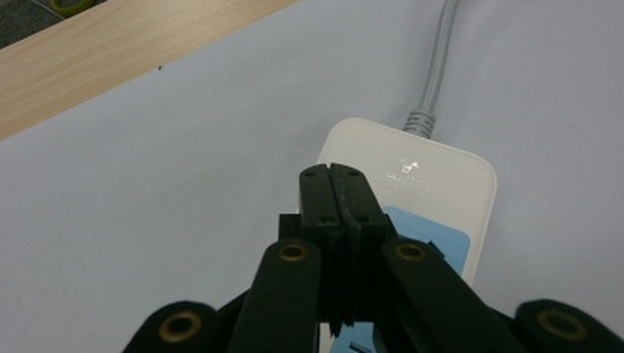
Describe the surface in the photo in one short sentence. It is a smooth, pale grey-white surface with light wood showing along one edge.
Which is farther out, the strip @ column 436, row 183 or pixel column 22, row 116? pixel column 22, row 116
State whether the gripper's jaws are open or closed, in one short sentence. The jaws are closed, with their tips together.
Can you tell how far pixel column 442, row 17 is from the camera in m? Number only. 0.180
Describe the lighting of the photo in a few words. Dim, soft and fairly even
